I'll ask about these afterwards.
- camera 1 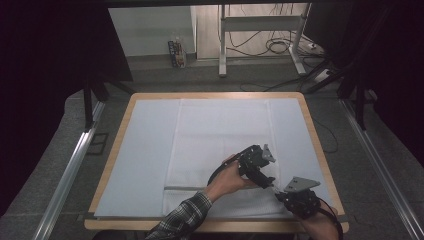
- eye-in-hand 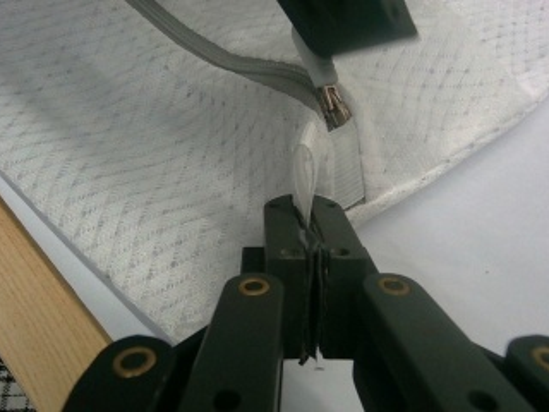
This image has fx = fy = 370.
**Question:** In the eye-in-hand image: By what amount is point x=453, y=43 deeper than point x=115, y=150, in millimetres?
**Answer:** 28 millimeters

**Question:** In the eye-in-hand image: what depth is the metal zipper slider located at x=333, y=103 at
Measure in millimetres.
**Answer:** 141 millimeters

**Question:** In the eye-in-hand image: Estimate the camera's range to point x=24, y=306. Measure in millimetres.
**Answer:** 131 millimeters

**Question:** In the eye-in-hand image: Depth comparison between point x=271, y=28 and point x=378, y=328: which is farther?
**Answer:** Point x=271, y=28

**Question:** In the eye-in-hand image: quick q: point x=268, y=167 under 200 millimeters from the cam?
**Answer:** Yes

